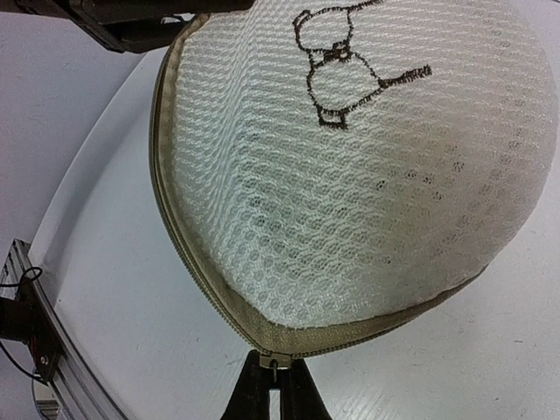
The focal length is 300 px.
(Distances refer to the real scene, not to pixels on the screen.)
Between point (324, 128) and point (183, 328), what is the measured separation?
0.786 feet

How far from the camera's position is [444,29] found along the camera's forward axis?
0.241 feet

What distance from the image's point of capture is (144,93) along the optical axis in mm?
451

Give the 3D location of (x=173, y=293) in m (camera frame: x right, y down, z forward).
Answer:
(-0.099, 0.081, 0.278)

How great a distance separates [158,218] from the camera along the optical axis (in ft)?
1.060

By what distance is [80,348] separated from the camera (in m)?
0.304

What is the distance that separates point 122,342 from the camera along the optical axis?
282 millimetres

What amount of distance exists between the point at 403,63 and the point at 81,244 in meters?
0.443

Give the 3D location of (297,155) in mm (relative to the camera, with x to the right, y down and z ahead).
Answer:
(7, -17, 92)

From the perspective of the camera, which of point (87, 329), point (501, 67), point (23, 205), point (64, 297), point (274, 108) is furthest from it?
point (23, 205)

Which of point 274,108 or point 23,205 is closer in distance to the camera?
point 274,108

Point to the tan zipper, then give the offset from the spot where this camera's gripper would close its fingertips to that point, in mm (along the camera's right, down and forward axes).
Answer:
(175, 220), offset (-36, -48, 10)

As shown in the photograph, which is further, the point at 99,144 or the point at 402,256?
the point at 99,144

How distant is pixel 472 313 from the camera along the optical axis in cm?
17.3

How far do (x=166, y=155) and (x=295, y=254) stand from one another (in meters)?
0.066

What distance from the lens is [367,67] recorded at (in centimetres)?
8.6

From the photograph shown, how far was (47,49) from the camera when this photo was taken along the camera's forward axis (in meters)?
0.373

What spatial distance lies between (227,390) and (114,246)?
0.226 meters

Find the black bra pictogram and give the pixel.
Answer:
(350, 61)
